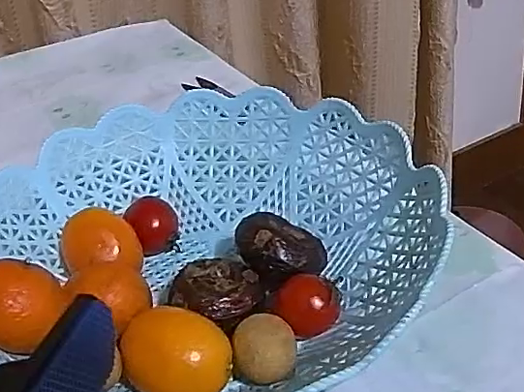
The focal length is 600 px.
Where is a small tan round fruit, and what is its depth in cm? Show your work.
Pixel: (261, 343)
Opposite edges: (233, 348), (296, 348)
Span in the image = 296 - 233 = 63 px
Actual span ≈ 2.4 cm
Depth = focal length · actual span / span in the image = 600 · 2.4 / 63 = 22.9 cm
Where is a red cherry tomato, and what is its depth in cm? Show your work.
Pixel: (309, 304)
Opposite edges: (285, 281), (330, 325)
Span in the image = √((330 - 285)² + (325 - 281)²) = 63 px
Actual span ≈ 2.5 cm
Depth = focal length · actual span / span in the image = 600 · 2.5 / 63 = 23.8 cm
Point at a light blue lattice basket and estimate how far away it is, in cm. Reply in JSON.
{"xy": [218, 155], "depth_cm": 32.5}
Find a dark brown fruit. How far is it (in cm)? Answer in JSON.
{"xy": [224, 290], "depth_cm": 23.6}
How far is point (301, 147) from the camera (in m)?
0.316
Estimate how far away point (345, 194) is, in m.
0.295
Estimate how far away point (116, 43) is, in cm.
57.7
